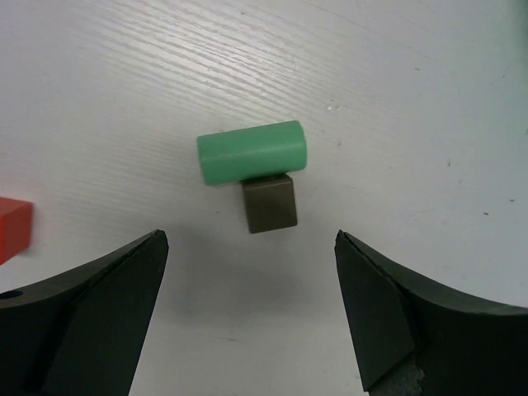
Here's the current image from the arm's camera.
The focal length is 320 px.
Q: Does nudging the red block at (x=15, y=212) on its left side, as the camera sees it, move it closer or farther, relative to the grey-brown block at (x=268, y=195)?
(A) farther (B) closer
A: B
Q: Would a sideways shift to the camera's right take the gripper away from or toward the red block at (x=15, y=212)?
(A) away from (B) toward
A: A
